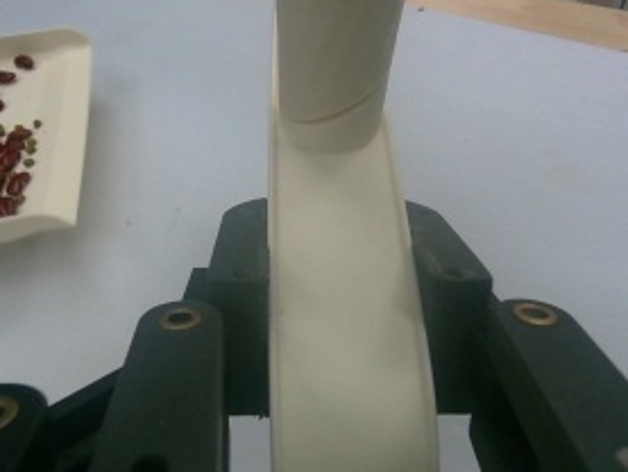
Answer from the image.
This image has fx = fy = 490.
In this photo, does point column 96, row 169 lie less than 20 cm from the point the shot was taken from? No
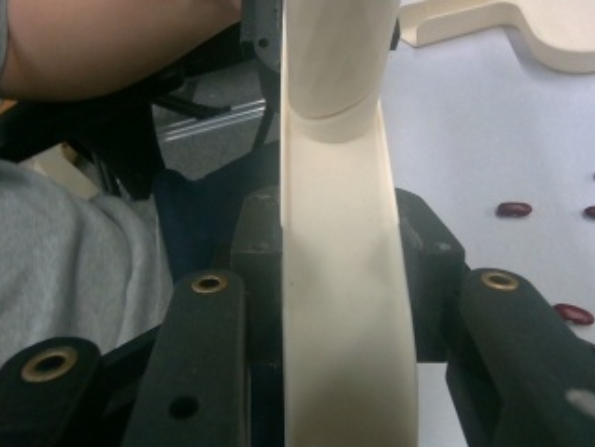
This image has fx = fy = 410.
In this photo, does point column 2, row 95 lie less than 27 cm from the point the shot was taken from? No
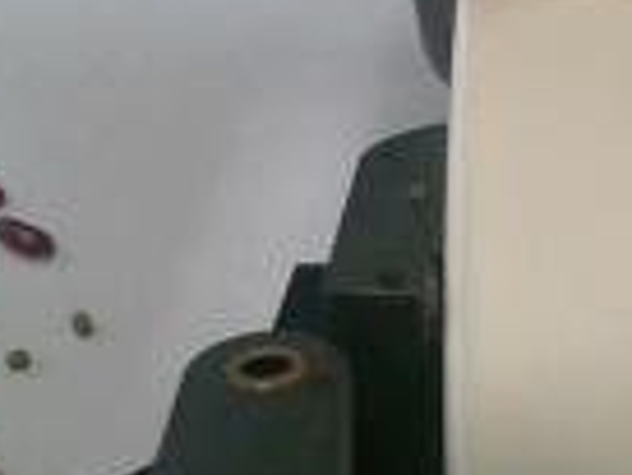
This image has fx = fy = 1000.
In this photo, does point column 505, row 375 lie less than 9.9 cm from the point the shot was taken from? Yes
